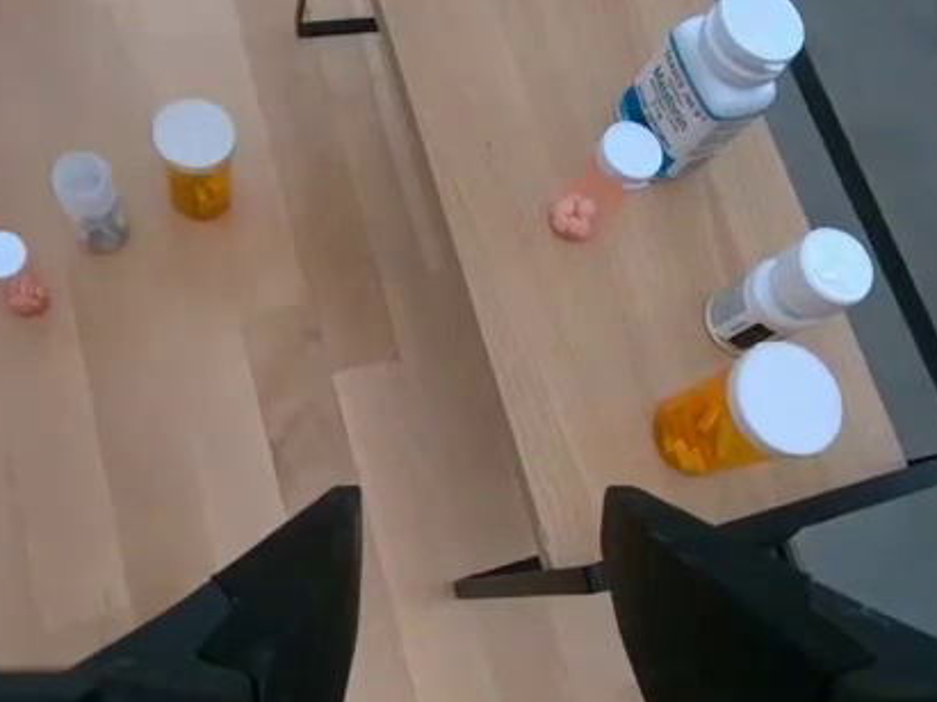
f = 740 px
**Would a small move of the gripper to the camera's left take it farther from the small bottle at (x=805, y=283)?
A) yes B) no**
A) yes

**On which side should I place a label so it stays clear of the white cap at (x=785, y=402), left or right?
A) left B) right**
A) left

